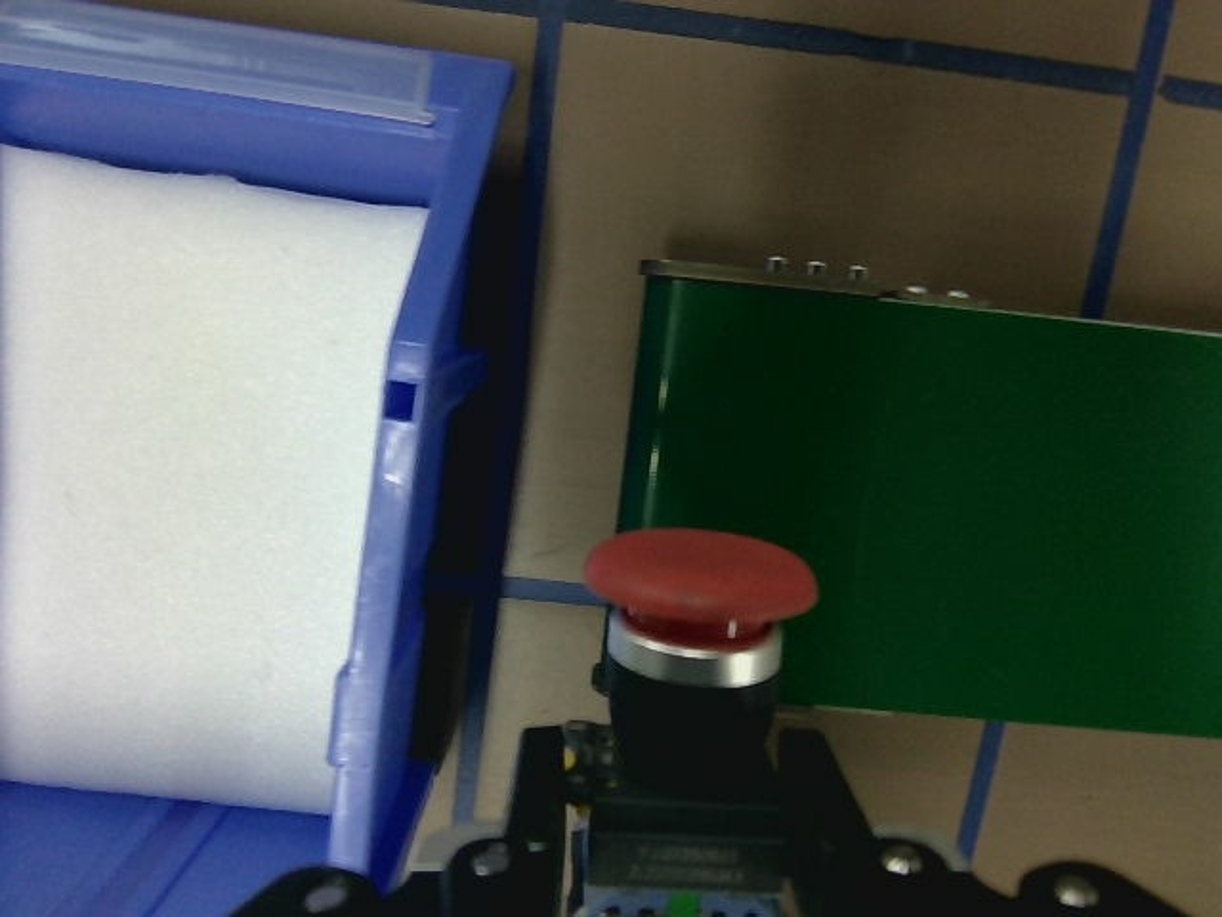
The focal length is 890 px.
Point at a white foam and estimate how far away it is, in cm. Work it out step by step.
Position in the image: (197, 323)
Edge pixels: (131, 790), (214, 176)
Span in pixels = √((214 - 131)² + (790 - 176)²) = 620 px
Physical span ≈ 25.3 cm
Depth = focal length × physical span / span in pixels = 890 × 25.3 / 620 = 36.3 cm
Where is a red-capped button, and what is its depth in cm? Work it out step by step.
Position in the image: (680, 581)
Edge pixels: (584, 571), (815, 600)
Span in pixels = √((815 - 584)² + (600 - 571)²) = 233 px
Physical span ≈ 3.9 cm
Depth = focal length × physical span / span in pixels = 890 × 3.9 / 233 = 14.9 cm
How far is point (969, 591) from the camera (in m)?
0.322
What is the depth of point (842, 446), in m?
0.310
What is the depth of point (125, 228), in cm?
33.0
